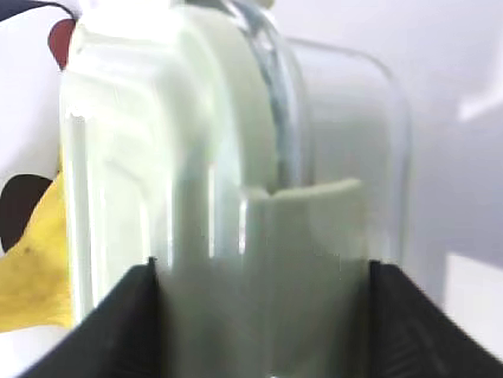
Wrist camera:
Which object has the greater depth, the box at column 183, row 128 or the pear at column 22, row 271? pear
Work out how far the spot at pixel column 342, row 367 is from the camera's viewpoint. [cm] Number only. 10.8
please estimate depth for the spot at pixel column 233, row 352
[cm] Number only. 10.2
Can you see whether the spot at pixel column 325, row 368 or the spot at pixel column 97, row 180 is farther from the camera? spot at pixel column 97, row 180
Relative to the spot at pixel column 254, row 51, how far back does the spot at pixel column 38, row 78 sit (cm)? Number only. 20.9
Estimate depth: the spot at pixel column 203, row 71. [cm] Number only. 10.2
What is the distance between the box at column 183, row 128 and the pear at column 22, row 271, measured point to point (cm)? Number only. 15.0
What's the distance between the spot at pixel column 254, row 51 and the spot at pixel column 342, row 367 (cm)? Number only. 5.9
